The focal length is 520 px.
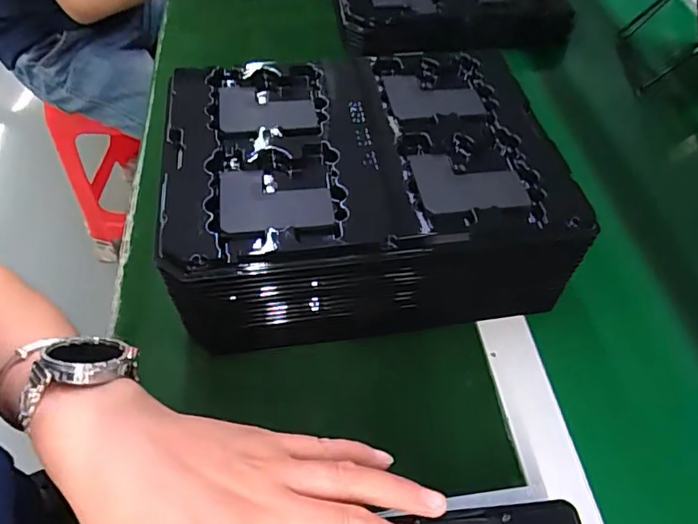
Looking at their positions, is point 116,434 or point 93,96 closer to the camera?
point 116,434

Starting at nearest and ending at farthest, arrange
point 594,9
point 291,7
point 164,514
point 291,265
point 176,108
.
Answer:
point 164,514
point 291,265
point 176,108
point 594,9
point 291,7

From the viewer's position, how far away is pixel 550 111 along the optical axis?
75.6 cm

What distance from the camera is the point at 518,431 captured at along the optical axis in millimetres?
374

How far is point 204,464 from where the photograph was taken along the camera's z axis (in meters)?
0.241

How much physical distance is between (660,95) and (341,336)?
21.05 inches

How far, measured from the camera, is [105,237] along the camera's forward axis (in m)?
1.299

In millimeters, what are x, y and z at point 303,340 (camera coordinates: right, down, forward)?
(-36, 61, 407)

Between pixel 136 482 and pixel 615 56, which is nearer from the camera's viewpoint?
pixel 136 482

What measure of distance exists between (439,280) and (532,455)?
137 mm

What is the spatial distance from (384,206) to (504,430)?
225 millimetres

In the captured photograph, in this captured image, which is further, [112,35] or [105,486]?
[112,35]

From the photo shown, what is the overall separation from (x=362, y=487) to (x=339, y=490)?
0.038 feet

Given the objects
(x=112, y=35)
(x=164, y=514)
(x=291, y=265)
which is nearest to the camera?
(x=164, y=514)

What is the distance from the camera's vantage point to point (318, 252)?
32.8 centimetres

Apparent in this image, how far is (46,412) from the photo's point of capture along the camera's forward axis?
249 millimetres

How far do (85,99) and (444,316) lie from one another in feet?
2.718

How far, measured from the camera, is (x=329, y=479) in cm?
25.0

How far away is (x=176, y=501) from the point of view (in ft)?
0.749

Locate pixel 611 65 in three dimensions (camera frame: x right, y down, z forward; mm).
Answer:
(351, -263, 691)

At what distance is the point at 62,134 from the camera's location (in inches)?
42.07

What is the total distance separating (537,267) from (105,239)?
1200mm

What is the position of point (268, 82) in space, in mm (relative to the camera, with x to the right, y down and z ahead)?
(-69, -153, 441)
